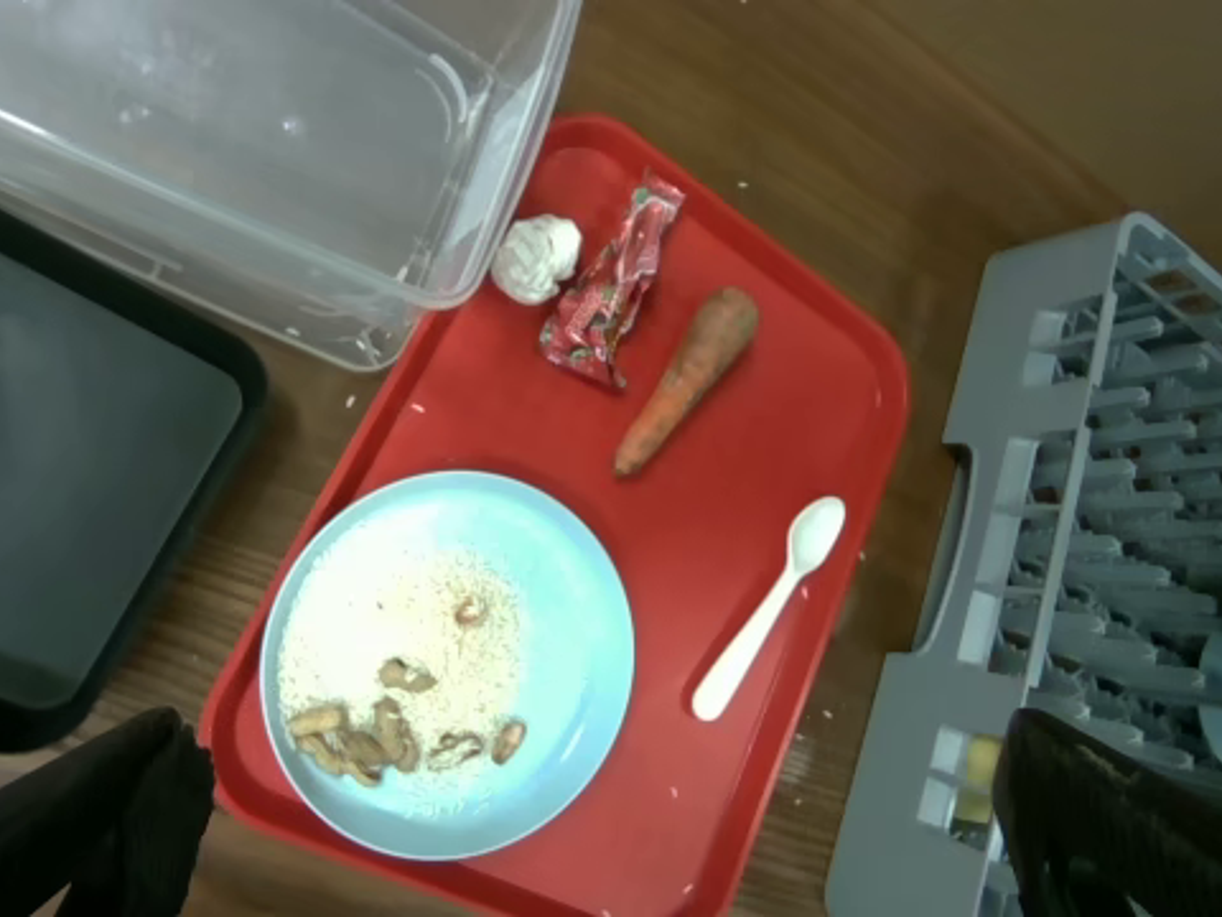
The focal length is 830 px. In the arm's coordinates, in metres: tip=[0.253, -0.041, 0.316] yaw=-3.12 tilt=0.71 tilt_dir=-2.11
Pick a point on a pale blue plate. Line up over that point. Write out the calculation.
Pale blue plate: at (474, 510)
Where the gripper would land: (315, 611)
Gap right in the picture ≈ 0.074 m
Gap up in the picture ≈ 0.050 m
Picture right, in the arm's axes = (cos(yaw), sin(yaw)) = (cos(-3.12), sin(-3.12)) = (-1.000, -0.022)
Picture up, in the arm's axes = (-sin(yaw), cos(yaw)) = (0.022, -1.000)
Move = gap right × picture right + gap up × picture up = 0.074 × (-1.000, -0.022) + 0.050 × (0.022, -1.000) = (-0.073, -0.052) m
New position = tip + move = (0.253, -0.041) + (-0.073, -0.052) = (0.180, -0.093) m
Length of the move = √((-0.073)² + (-0.052)²) = 0.090 m
Already lined up (within 0.02 m)? 0.090 ≥ 0.02, so no
